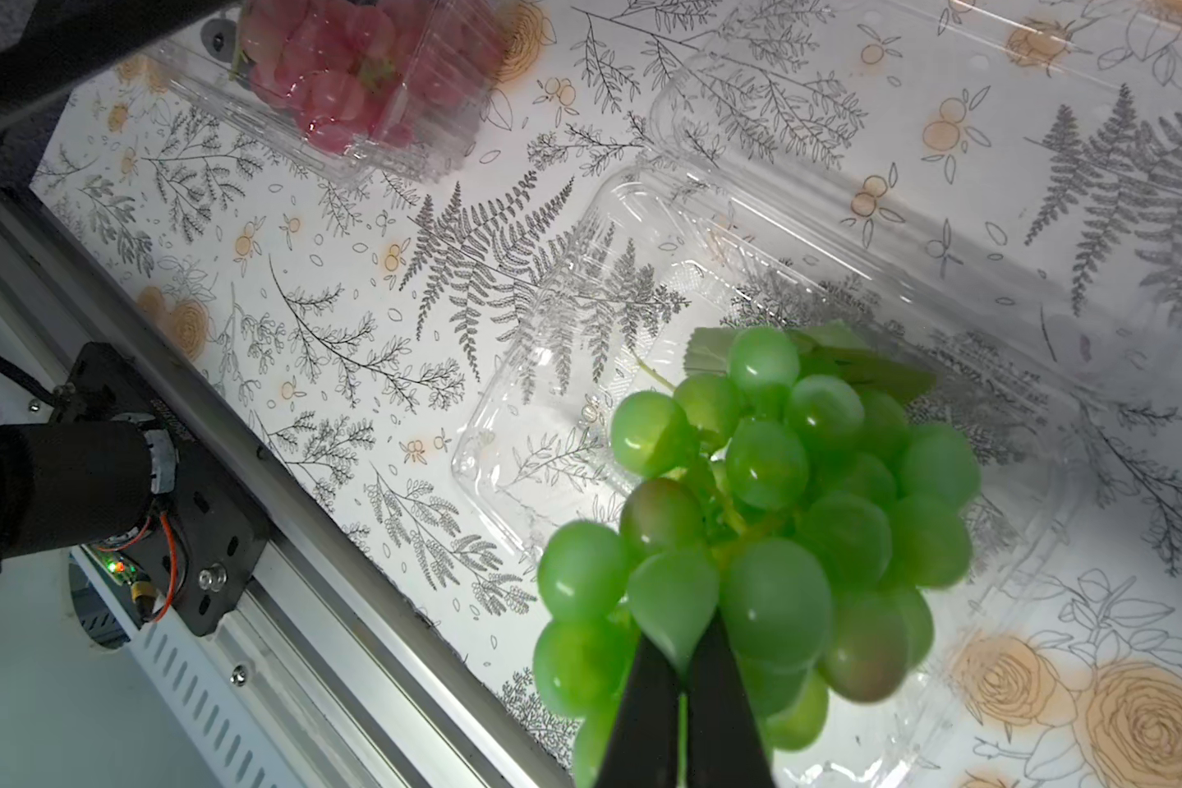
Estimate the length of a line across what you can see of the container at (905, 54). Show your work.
Physical size ~ 21.1 cm
Edges: (608, 182), (1088, 463)
Size in the image = sqrt((1088 - 608)**2 + (463 - 182)**2) = 556 px
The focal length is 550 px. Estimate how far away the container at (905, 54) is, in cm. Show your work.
Distance from the camera = focal length * physical size / size in the image = 550 * 21.1 / 556 = 20.9 cm
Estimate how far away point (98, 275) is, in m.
0.38
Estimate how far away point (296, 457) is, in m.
0.30
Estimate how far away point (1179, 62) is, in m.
0.19
